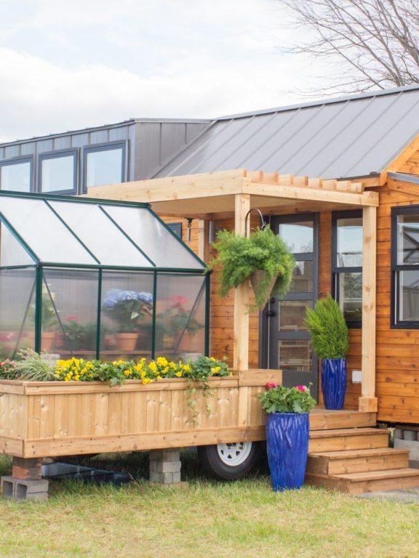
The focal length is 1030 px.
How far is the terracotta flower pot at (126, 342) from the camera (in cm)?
1075.0
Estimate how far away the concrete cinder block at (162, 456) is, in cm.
1047.7
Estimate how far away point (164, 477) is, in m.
10.445
